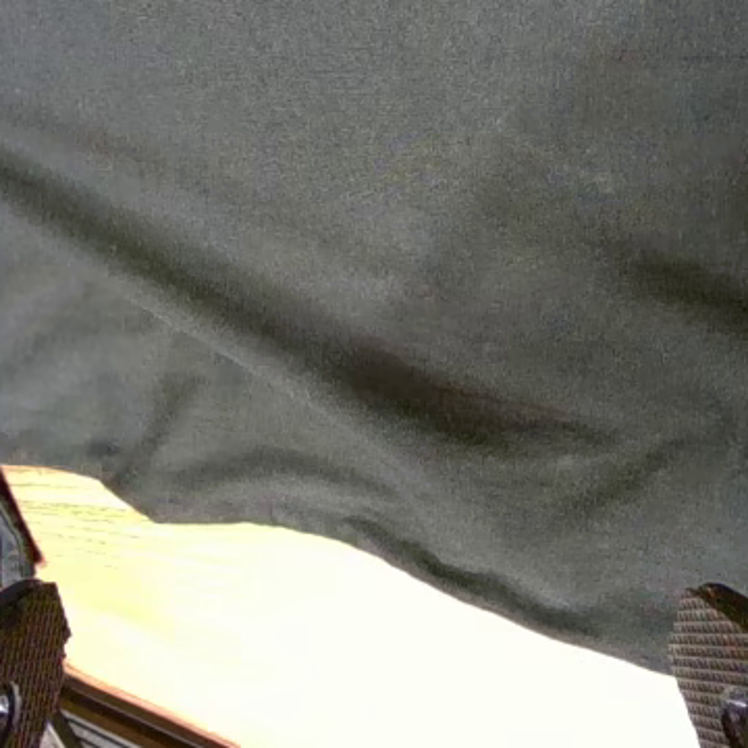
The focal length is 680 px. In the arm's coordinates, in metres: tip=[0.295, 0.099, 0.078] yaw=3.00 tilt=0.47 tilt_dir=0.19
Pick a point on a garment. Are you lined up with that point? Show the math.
Garment: at (524, 294)
Where the gripper would land: (528, 337)
Gap right in the picture ≈ -0.003 m
Gap up in the picture ≈ 0.011 m
Picture right, in the arm's axes = (cos(yaw), sin(yaw)) = (cos(3.00), sin(3.00)) = (-0.990, 0.141)
Picture up, in the arm's axes = (-sin(yaw), cos(yaw)) = (-0.141, -0.990)
Move = gap right · picture right + gap up · picture up = -0.003 · (-0.990, 0.141) + 0.011 · (-0.141, -0.990) = (0.001, -0.011) m
New position = tip + move = (0.295, 0.099) + (0.001, -0.011) = (0.296, 0.088) m
Distance to move = √(0.001² + (-0.011)²) = 0.011 m
Lined up (within 0.02 m)? 0.011 < 0.02, so yes
